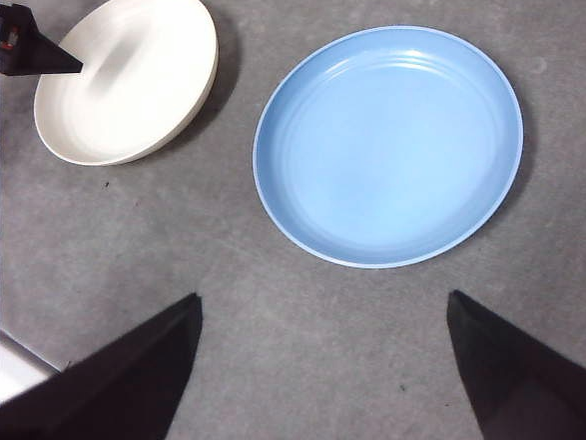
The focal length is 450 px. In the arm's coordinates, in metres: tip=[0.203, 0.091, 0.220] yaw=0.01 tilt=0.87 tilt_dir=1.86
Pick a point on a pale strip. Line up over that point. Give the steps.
Pale strip: at (12, 365)
Spot straight below the gripper: (418, 372)
Gap right in the picture ≈ -0.334 m
Gap up in the picture ≈ 0.010 m
Picture right, in the arm's axes = (cos(yaw), sin(yaw)) = (cos(0.01), sin(0.01)) = (1.000, 0.010)
Picture up, in the arm's axes = (-sin(yaw), cos(yaw)) = (-0.010, 1.000)
Move = gap right · picture right + gap up · picture up = -0.334 · (1.000, 0.010) + 0.010 · (-0.010, 1.000) = (-0.334, 0.007) m
New position = tip + move = (0.203, 0.091) + (-0.334, 0.007) = (-0.131, 0.098) m
Distance to move = √((-0.334)² + 0.007²) = 0.334 m
Lined up already (within 0.02 m)? 0.334 ≥ 0.02, so no
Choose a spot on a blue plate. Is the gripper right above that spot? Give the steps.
Blue plate: at (388, 144)
Spot straight below the gripper: (418, 372)
Gap right in the picture ≈ -0.007 m
Gap up in the picture ≈ 0.167 m
Picture right, in the arm's axes = (cos(yaw), sin(yaw)) = (cos(0.01), sin(0.01)) = (1.000, 0.010)
Picture up, in the arm's axes = (-sin(yaw), cos(yaw)) = (-0.010, 1.000)
Move = gap right · picture right + gap up · picture up = -0.007 · (1.000, 0.010) + 0.167 · (-0.010, 1.000) = (-0.009, 0.167) m
New position = tip + move = (0.203, 0.091) + (-0.009, 0.167) = (0.194, 0.258) m
Distance to move = √((-0.009)² + 0.167²) = 0.167 m
Lined up (within 0.02 m)? 0.167 ≥ 0.02, so no
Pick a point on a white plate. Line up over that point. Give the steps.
White plate: at (127, 69)
Spot straight below the gripper: (418, 372)
Gap right in the picture ≈ -0.265 m
Gap up in the picture ≈ 0.292 m
Picture right, in the arm's axes = (cos(yaw), sin(yaw)) = (cos(0.01), sin(0.01)) = (1.000, 0.010)
Picture up, in the arm's axes = (-sin(yaw), cos(yaw)) = (-0.010, 1.000)
Move = gap right · picture right + gap up · picture up = -0.265 · (1.000, 0.010) + 0.292 · (-0.010, 1.000) = (-0.268, 0.289) m
New position = tip + move = (0.203, 0.091) + (-0.268, 0.289) = (-0.065, 0.380) m
Distance to move = √((-0.268)² + 0.289²) = 0.394 m
Lined up already (within 0.02 m)? 0.394 ≥ 0.02, so no
